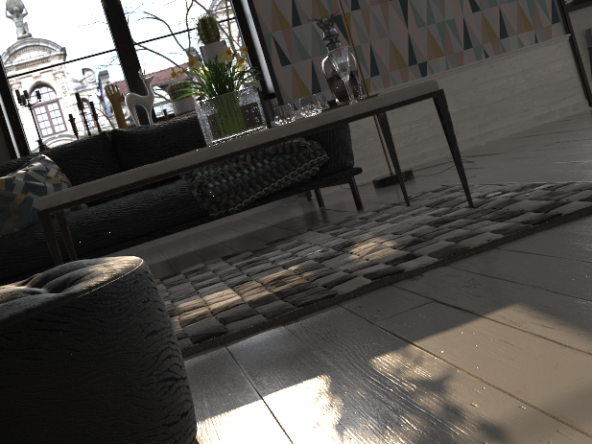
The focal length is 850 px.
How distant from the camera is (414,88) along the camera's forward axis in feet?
9.84

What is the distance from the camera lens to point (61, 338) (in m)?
1.20

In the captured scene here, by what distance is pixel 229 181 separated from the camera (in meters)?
4.09

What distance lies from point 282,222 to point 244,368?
303 centimetres

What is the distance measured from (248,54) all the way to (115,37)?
3.07 feet

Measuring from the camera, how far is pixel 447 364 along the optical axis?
149cm

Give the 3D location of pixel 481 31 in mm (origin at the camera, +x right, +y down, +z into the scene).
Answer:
(1373, -1413, 6177)

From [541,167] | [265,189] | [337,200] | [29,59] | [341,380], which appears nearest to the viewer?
[341,380]

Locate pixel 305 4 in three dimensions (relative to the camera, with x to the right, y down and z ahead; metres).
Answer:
(0.07, -1.54, 5.90)

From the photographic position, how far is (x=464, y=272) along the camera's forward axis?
85.1 inches

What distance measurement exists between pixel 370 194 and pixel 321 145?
0.81 m

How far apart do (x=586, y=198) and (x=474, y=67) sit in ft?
12.6

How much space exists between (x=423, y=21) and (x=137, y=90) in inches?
83.2

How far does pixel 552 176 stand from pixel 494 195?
33 centimetres

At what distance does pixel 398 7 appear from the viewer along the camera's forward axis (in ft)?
19.8

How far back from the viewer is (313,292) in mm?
2405

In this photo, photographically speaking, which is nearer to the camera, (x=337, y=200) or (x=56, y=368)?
(x=56, y=368)

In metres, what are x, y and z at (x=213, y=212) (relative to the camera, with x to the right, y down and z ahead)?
(-0.39, -0.05, 4.07)

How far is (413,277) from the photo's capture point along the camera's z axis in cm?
230

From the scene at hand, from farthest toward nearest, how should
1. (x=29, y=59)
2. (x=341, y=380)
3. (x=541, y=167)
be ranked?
(x=29, y=59), (x=541, y=167), (x=341, y=380)

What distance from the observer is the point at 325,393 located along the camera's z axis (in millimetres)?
1545

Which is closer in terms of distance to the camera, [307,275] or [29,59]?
[307,275]

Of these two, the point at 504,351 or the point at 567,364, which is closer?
the point at 567,364
